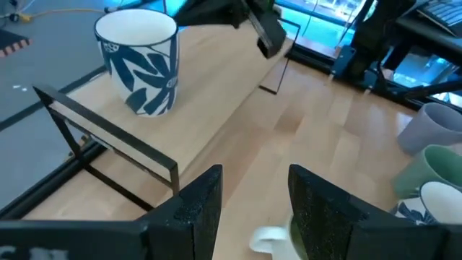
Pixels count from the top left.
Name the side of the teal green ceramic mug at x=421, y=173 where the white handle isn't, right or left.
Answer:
right
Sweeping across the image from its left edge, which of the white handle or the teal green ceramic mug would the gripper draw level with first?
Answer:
the white handle
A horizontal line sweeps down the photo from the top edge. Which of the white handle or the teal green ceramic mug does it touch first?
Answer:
the teal green ceramic mug
